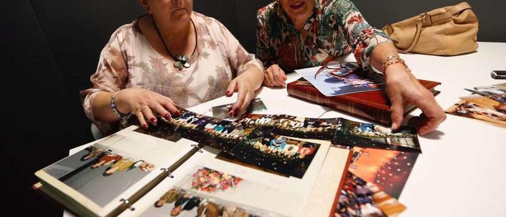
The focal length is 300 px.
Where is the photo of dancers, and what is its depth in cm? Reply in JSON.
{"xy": [376, 136], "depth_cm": 57.1}
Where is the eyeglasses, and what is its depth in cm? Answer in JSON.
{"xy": [340, 67], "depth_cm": 88.2}
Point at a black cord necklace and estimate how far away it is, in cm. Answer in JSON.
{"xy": [178, 57], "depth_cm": 86.3}
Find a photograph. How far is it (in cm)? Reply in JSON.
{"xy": [99, 173], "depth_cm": 52.4}
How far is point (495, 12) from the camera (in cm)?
116.6
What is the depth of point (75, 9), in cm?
104.5
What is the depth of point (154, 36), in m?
0.859
